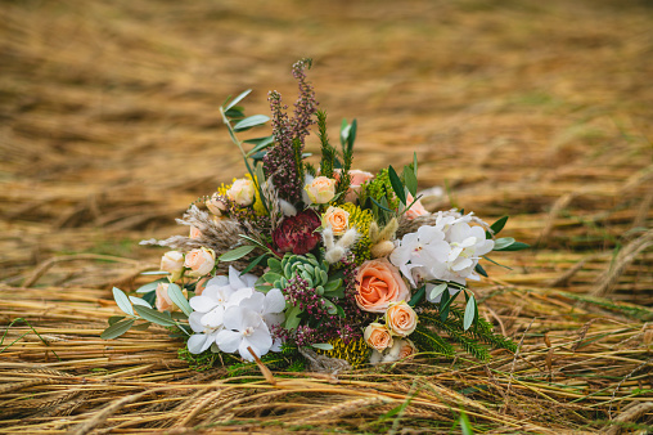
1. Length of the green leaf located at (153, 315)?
Roughly 50 millimetres
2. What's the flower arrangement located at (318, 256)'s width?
Roughly 432 millimetres
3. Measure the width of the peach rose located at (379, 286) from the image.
Roughly 61 millimetres
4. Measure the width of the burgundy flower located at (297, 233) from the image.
Roughly 57 millimetres
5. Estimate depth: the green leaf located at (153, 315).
Roughly 594 millimetres
